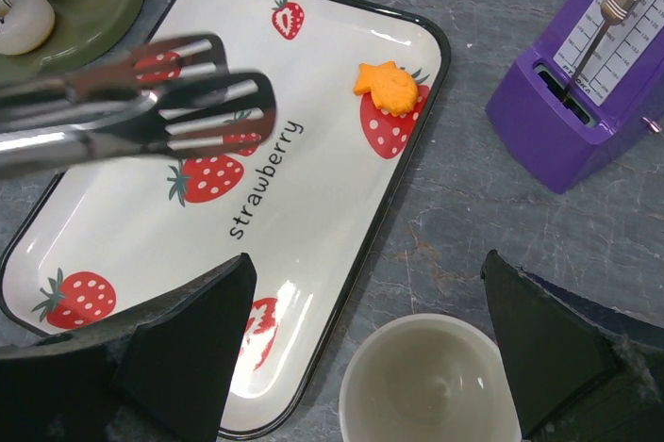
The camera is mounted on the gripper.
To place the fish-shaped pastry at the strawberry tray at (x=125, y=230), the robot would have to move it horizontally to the left in the image.
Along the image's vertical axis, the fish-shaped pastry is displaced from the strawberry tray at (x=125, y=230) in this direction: up.
